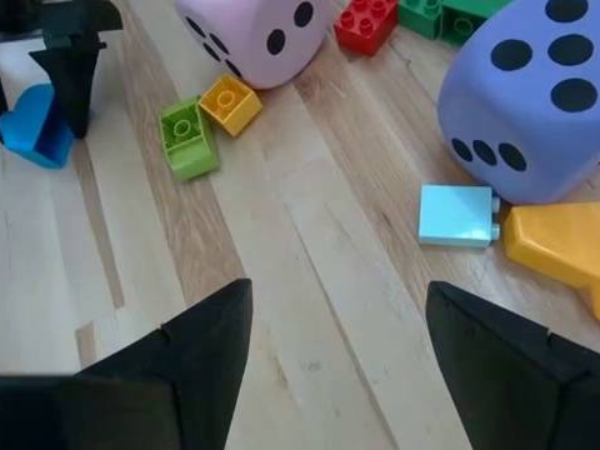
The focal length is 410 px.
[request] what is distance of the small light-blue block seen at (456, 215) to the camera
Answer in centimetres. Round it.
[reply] The camera is separated from the small light-blue block seen at (456, 215) by 23 centimetres.
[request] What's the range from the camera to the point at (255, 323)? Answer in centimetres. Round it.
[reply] The distance between the camera and the point at (255, 323) comes out to 26 centimetres.
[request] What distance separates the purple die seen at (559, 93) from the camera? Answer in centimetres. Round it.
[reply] The purple die seen at (559, 93) appears at a camera distance of 17 centimetres.
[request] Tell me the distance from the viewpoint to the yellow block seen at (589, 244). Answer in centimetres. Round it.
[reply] The yellow block seen at (589, 244) sits 19 centimetres from the camera.
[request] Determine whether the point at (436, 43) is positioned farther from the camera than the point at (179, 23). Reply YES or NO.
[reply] NO
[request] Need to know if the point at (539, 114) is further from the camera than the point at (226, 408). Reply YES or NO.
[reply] YES
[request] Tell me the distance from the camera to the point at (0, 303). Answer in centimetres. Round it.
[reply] The estimated depth of the point at (0, 303) from the camera is 32 centimetres.
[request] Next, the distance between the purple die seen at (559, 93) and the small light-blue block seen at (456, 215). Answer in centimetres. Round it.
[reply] Measured point to point, the purple die seen at (559, 93) and the small light-blue block seen at (456, 215) are 8 centimetres apart.
